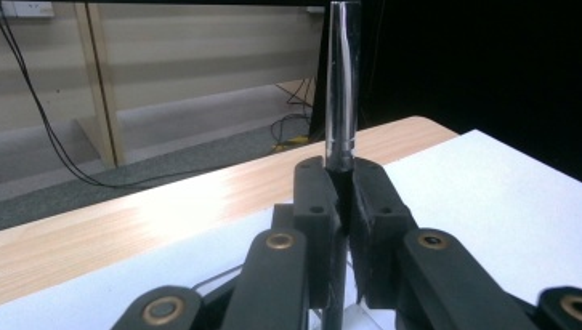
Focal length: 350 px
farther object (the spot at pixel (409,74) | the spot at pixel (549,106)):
The spot at pixel (409,74)
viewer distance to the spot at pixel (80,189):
1.3 m
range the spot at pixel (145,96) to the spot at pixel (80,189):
0.4 m
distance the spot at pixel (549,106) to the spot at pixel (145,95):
1.4 m
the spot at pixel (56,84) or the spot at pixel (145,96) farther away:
The spot at pixel (145,96)
